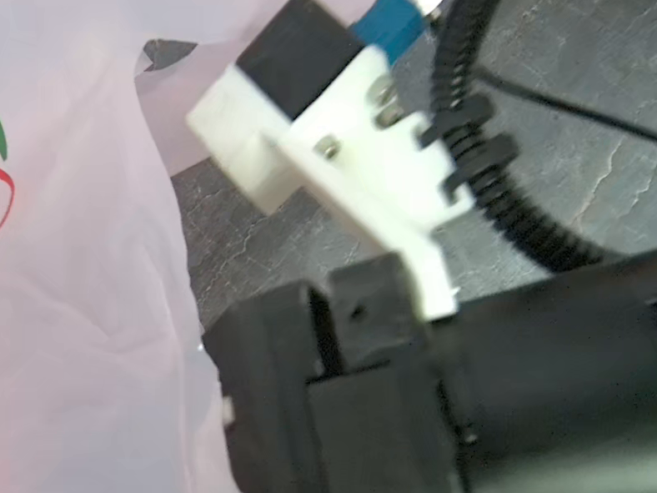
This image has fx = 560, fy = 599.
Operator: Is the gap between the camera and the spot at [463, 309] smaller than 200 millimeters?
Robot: yes
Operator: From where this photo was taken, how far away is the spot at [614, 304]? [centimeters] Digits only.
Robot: 12.6
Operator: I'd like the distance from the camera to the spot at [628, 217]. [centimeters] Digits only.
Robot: 36.0
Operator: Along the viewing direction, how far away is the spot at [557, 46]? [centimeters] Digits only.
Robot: 36.3
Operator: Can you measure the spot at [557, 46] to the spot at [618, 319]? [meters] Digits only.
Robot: 0.269
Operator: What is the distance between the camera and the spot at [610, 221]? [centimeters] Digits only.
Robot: 35.7
